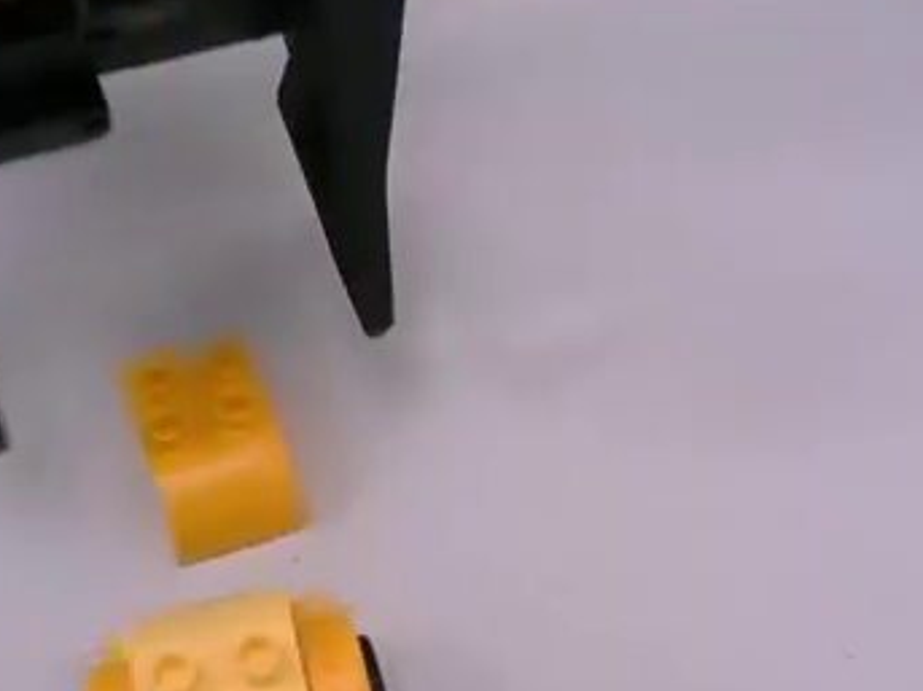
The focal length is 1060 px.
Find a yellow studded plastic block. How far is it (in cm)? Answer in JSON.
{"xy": [200, 407], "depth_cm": 25.8}
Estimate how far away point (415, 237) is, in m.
0.321
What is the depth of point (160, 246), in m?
0.327
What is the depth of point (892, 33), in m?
0.372
